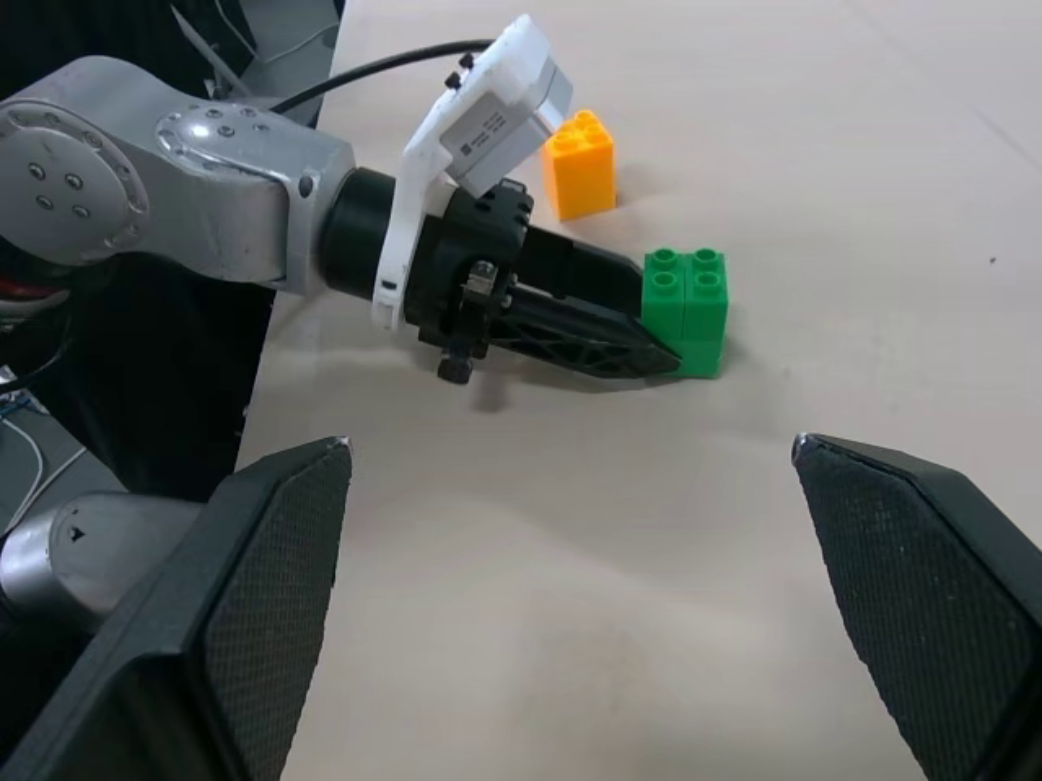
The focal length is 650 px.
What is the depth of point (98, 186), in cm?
20.7
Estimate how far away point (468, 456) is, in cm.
23.2
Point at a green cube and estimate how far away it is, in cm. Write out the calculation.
Location: (686, 306)
Edges: (685, 253), (685, 376)
Apparent span = 376 − 253 = 123 px
Actual span ≈ 4.6 cm
Depth = focal length × actual span ÷ apparent span = 650 × 4.6 ÷ 123 = 24.3 cm
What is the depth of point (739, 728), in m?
0.163
